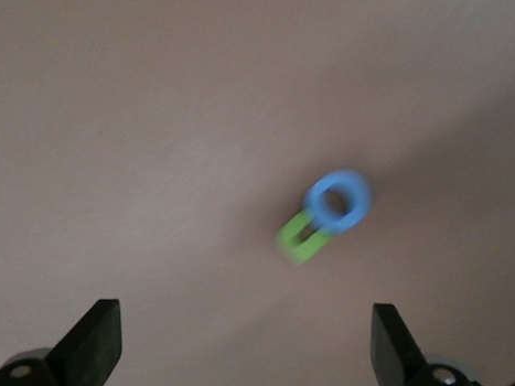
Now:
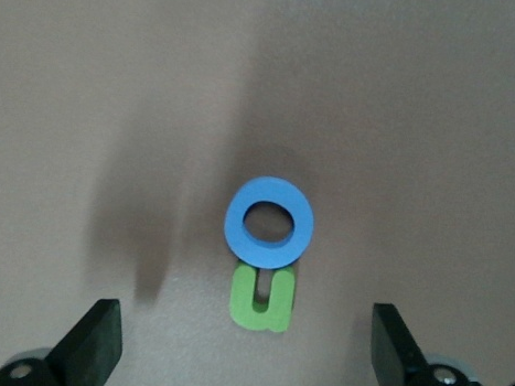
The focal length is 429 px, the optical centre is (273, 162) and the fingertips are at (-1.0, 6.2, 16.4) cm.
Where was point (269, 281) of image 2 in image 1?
[312, 232]
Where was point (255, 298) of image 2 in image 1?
[298, 236]
